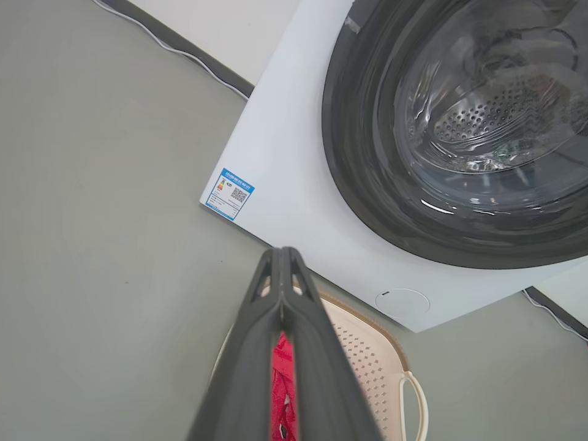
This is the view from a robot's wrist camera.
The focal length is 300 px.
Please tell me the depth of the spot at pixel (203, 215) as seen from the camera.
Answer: about 63.6 cm
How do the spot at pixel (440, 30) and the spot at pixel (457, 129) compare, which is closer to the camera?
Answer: the spot at pixel (440, 30)
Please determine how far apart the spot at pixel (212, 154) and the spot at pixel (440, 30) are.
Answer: about 57.8 cm
